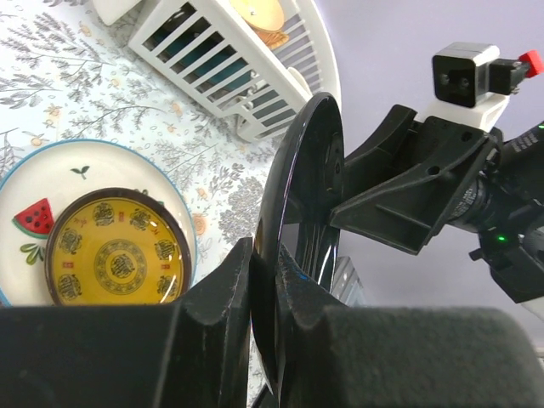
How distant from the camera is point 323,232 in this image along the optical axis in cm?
22.5

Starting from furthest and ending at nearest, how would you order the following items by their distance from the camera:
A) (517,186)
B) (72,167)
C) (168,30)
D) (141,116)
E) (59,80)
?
(141,116) → (168,30) → (59,80) → (72,167) → (517,186)

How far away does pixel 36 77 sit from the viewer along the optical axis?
33.7 centimetres

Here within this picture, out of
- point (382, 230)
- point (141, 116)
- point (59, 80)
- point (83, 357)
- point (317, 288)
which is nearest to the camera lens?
point (83, 357)

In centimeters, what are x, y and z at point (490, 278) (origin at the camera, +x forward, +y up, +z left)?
(66.2, -14.3, -45.2)

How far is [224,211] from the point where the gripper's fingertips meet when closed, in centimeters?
36.1

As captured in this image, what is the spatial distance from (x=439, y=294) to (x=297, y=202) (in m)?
0.678

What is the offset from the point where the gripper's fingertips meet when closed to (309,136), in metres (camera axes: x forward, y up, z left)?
(0.024, 0.055, -0.024)

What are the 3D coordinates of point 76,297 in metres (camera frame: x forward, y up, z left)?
(0.285, -0.078, 0.164)

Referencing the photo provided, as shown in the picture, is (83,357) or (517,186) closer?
(83,357)

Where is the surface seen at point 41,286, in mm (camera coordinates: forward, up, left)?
(266, -64, 181)

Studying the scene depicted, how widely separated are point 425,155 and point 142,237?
0.285 m

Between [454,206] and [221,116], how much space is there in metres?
0.387

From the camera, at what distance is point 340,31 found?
634mm

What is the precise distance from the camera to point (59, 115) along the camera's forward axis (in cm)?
34.5

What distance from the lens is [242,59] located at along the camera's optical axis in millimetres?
427

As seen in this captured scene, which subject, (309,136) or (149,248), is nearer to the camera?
(309,136)

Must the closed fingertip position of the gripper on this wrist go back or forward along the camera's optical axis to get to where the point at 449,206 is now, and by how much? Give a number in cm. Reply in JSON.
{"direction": "forward", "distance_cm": 8.6}

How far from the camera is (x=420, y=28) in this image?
22.52 inches

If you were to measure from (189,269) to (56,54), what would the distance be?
27.7cm

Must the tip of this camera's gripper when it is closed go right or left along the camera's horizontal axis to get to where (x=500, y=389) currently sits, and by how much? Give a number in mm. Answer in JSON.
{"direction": "right", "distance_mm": 22}

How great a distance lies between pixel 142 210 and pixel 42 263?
0.108 meters

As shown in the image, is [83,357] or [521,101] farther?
[521,101]

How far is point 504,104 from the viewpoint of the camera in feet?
0.823

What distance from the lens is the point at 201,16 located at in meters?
0.378

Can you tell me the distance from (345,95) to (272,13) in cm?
23.2

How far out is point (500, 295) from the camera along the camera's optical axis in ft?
2.174
